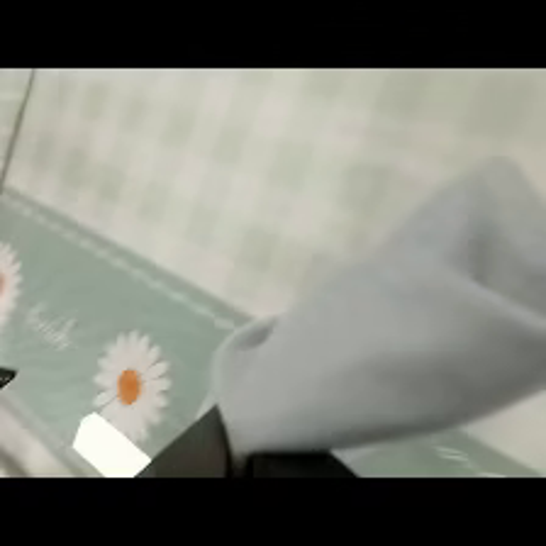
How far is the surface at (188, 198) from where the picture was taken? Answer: 23.0 inches
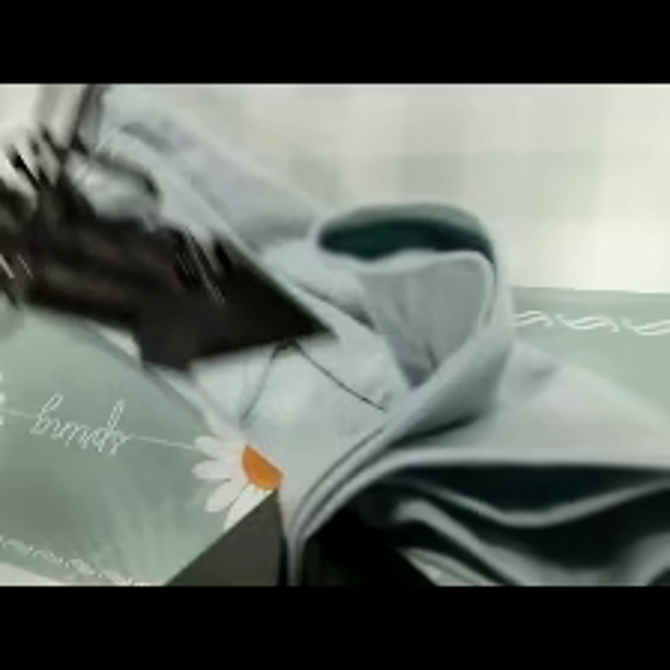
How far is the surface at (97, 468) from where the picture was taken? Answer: 21.9 inches
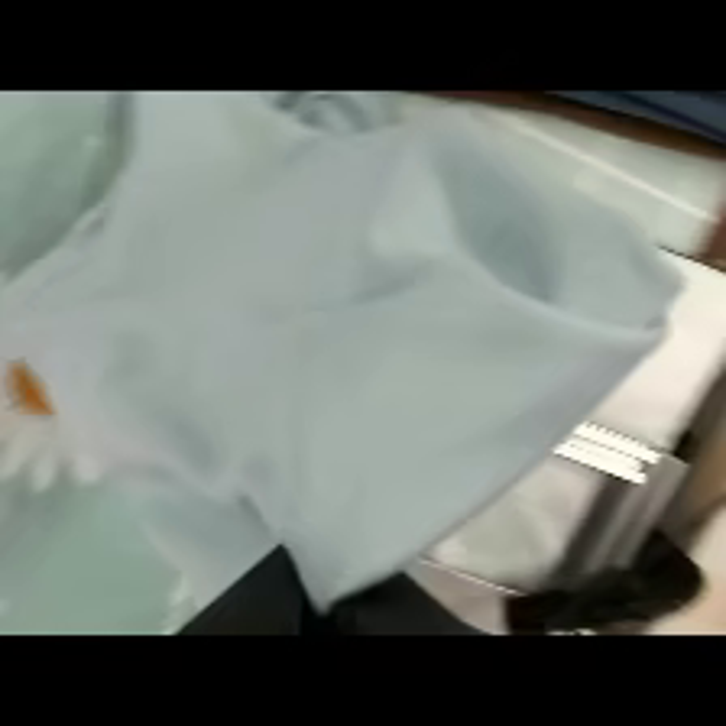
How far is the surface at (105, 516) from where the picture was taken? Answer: 17.7 inches
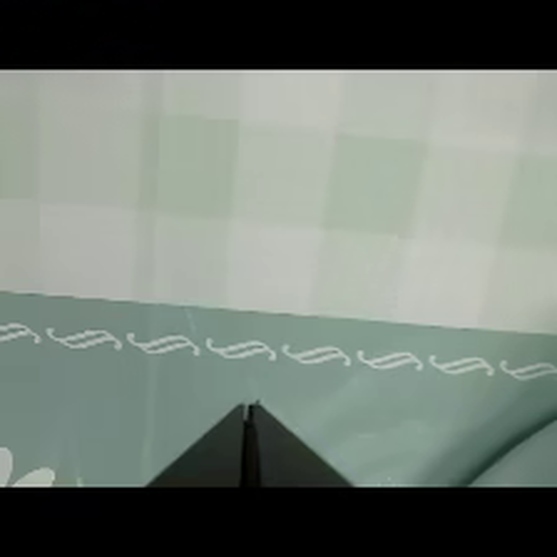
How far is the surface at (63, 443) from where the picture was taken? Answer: 11.1 inches
